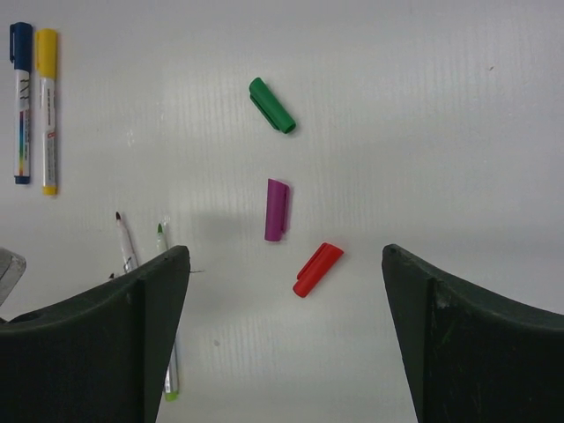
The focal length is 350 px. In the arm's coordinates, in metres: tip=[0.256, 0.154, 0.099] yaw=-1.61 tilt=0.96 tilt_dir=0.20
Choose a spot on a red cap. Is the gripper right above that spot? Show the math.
Red cap: pixel (328, 253)
Going straight down, the gripper lands at: (325, 243)
Gap right in the image ≈ 0.002 m
Gap up in the image ≈ -0.007 m
Image right, in the arm's axes = (cos(yaw), sin(yaw)) = (cos(-1.61), sin(-1.61)) = (-0.039, -0.999)
Image up, in the arm's axes = (-sin(yaw), cos(yaw)) = (0.999, -0.039)
Move = gap right × image right + gap up × image up = 0.002 × (-0.039, -0.999) + (-0.007) × (0.999, -0.039) = (-0.007, -0.002) m
Goal = tip + move = (0.256, 0.154) + (-0.007, -0.002) = (0.249, 0.152) m
Distance to move = √((-0.007)² + (-0.002)²) = 0.007 m
Lined up (within 0.02 m)? 0.007 < 0.02, so yes
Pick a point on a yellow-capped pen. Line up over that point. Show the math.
Yellow-capped pen: pixel (46, 37)
Going straight down, the gripper lands at: (325, 243)
Gap right in the image ≈ -0.233 m
Gap up in the image ≈ 0.171 m
Image right, in the arm's axes = (cos(yaw), sin(yaw)) = (cos(-1.61), sin(-1.61)) = (-0.039, -0.999)
Image up, in the arm's axes = (-sin(yaw), cos(yaw)) = (0.999, -0.039)
Move = gap right × image right + gap up × image up = -0.233 × (-0.039, -0.999) + 0.171 × (0.999, -0.039) = (0.180, 0.226) m
Goal = tip + move = (0.256, 0.154) + (0.180, 0.226) = (0.436, 0.380) m
Distance to move = √(0.180² + 0.226²) = 0.289 m
Lined up before the move (within 0.02 m)? 0.289 ≥ 0.02, so no
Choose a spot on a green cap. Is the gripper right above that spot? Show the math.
Green cap: pixel (263, 97)
Going straight down, the gripper lands at: (325, 243)
Gap right in the image ≈ -0.040 m
Gap up in the image ≈ 0.098 m
Image right, in the arm's axes = (cos(yaw), sin(yaw)) = (cos(-1.61), sin(-1.61)) = (-0.039, -0.999)
Image up, in the arm's axes = (-sin(yaw), cos(yaw)) = (0.999, -0.039)
Move = gap right × image right + gap up × image up = -0.040 × (-0.039, -0.999) + 0.098 × (0.999, -0.039) = (0.099, 0.036) m
Goal = tip + move = (0.256, 0.154) + (0.099, 0.036) = (0.355, 0.190) m
Distance to move = √(0.099² + 0.036²) = 0.105 m
Lined up (within 0.02 m)? 0.105 ≥ 0.02, so no
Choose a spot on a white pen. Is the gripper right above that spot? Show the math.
White pen: pixel (129, 260)
Going straight down, the gripper lands at: (325, 243)
Gap right in the image ≈ -0.156 m
Gap up in the image ≈ -0.015 m
Image right, in the arm's axes = (cos(yaw), sin(yaw)) = (cos(-1.61), sin(-1.61)) = (-0.039, -0.999)
Image up, in the arm's axes = (-sin(yaw), cos(yaw)) = (0.999, -0.039)
Move = gap right × image right + gap up × image up = -0.156 × (-0.039, -0.999) + (-0.015) × (0.999, -0.039) = (-0.009, 0.156) m
Goal = tip + move = (0.256, 0.154) + (-0.009, 0.156) = (0.247, 0.310) m
Distance to move = √((-0.009)² + 0.156²) = 0.156 m
Lined up (within 0.02 m)? 0.156 ≥ 0.02, so no
